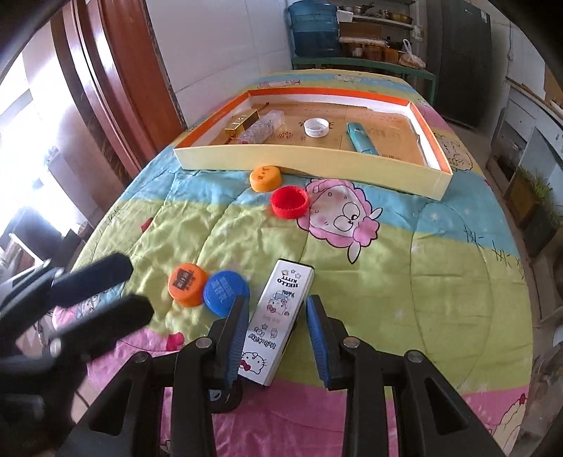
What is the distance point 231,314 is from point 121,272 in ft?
0.21

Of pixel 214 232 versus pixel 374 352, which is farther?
pixel 214 232

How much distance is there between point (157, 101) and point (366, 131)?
1.110ft

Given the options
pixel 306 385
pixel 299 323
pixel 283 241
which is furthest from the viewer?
pixel 283 241

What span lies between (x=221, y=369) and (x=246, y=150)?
185 millimetres

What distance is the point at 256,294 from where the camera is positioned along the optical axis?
13.7 cm

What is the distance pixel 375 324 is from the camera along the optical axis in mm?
114

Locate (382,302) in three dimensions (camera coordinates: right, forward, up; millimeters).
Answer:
(65, 122, -35)

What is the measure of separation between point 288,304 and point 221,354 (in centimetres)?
5.5

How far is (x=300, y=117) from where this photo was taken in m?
0.27

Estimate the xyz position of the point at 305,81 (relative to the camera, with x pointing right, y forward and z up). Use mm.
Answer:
(72, 452, 440)

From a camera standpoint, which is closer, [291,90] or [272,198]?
[272,198]

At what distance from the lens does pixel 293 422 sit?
8.8 centimetres

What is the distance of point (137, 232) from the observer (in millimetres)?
191

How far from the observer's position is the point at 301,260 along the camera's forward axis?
148 mm

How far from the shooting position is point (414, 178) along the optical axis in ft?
0.51

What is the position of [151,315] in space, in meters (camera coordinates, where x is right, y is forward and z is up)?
(-0.053, 0.076, -0.029)

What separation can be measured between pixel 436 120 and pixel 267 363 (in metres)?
0.46

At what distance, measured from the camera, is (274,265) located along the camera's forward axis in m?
0.15

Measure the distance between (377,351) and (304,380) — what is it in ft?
0.16

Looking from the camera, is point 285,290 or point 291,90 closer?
point 285,290

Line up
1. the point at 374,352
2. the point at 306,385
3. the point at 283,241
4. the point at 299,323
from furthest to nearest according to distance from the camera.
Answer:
the point at 283,241 → the point at 299,323 → the point at 306,385 → the point at 374,352

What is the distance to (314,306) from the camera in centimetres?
10.5
